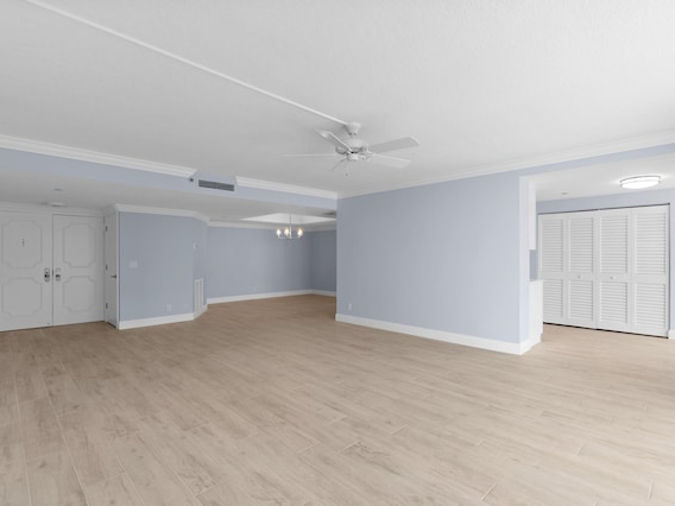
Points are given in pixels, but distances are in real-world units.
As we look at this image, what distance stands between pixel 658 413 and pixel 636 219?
418cm

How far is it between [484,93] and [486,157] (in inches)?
74.4

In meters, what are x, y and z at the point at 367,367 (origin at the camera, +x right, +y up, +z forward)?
(0.38, -1.40, 4.21)

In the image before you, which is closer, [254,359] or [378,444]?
[378,444]

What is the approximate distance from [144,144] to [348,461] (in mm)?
3864

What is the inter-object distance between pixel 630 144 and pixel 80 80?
5180mm

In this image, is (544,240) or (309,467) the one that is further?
(544,240)

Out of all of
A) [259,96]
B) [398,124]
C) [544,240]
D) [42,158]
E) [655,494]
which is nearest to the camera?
[655,494]

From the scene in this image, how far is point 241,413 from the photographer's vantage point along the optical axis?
305 centimetres

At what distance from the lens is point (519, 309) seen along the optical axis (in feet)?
15.0

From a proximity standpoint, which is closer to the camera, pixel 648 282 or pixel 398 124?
pixel 398 124

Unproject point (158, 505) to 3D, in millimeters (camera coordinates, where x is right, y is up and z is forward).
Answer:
(-969, -1375, 1929)

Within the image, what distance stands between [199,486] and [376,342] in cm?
360

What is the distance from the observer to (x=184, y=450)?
8.12ft

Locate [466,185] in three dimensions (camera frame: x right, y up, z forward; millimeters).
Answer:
(1953, 1013, 5130)

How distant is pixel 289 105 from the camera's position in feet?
9.66

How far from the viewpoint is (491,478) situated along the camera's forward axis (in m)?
2.08

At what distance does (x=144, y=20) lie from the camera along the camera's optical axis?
6.34 feet

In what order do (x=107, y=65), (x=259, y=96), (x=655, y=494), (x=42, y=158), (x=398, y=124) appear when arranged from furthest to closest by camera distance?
(x=42, y=158)
(x=398, y=124)
(x=259, y=96)
(x=107, y=65)
(x=655, y=494)

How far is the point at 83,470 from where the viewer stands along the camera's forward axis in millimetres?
2281

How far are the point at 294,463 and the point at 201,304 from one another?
687 cm

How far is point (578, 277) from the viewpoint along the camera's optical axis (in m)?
6.27

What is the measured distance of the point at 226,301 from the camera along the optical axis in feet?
34.1
